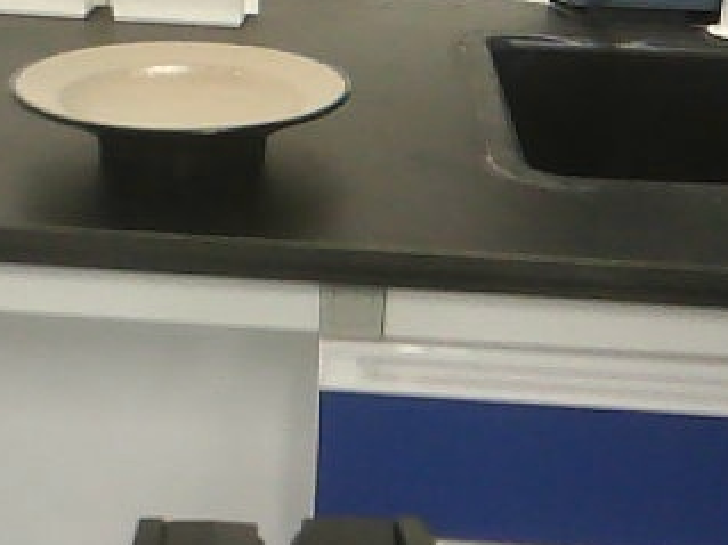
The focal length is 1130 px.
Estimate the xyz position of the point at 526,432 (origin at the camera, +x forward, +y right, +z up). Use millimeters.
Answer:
(708, 100, -100)

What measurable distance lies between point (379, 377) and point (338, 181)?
0.13 meters

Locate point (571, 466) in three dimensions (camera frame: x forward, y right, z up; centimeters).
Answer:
(71.8, 12.9, -12.2)

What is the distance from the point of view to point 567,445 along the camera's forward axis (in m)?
0.71

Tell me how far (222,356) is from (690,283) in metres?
0.56

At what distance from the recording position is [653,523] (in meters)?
0.73

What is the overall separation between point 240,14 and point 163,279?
53.5cm

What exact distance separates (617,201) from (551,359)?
0.374 feet

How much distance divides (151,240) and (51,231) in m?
0.06

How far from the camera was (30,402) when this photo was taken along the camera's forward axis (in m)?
1.12

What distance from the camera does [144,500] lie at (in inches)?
45.93

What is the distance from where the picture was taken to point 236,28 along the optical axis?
3.704 feet

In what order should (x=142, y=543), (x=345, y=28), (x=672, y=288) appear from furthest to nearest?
(x=345, y=28)
(x=672, y=288)
(x=142, y=543)

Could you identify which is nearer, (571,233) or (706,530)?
(571,233)

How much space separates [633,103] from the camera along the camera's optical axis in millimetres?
1145

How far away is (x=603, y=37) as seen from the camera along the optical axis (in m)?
1.15

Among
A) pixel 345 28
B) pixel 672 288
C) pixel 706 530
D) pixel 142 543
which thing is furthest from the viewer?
pixel 345 28

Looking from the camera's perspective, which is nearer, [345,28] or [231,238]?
[231,238]

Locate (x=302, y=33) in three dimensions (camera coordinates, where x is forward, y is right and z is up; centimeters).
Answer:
(112.0, -6.2, 23.6)

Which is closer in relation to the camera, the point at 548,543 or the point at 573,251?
the point at 573,251

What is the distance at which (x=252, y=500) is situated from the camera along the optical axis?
3.807 ft

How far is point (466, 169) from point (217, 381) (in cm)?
43.6

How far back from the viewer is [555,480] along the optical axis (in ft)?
2.37
